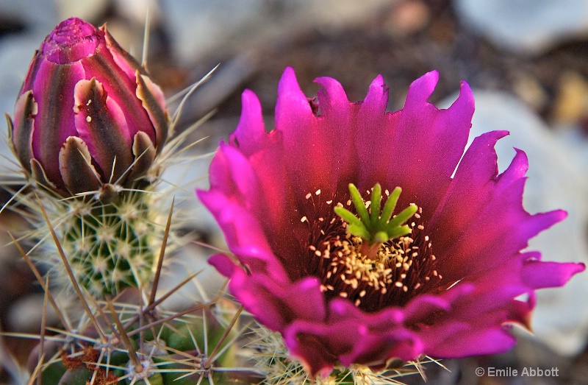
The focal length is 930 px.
The estimated depth of the magenta flower at x=395, y=271 from the camera is 18 cm.
The estimated depth of point x=93, y=102 from the camera is 17 cm.
The estimated depth of point x=465, y=230 from the camera is 17 cm.
